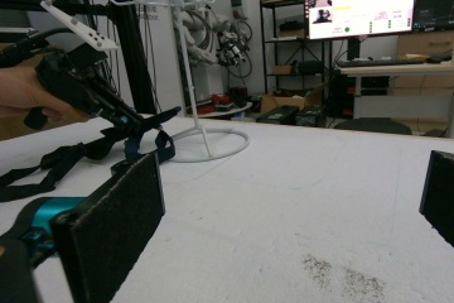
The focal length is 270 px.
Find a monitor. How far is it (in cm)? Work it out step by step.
Position in the image: (339, 19)
Opposite edges: (305, 19), (411, 19)
Size in pixels = 411 - 305 = 106 px
Real size ≈ 59.1 cm
Depth = focal length * real size / size in pixels = 270 * 59.1 / 106 = 150.5 cm
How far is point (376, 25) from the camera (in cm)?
157.4
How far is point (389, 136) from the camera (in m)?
0.393
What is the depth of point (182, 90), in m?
2.462
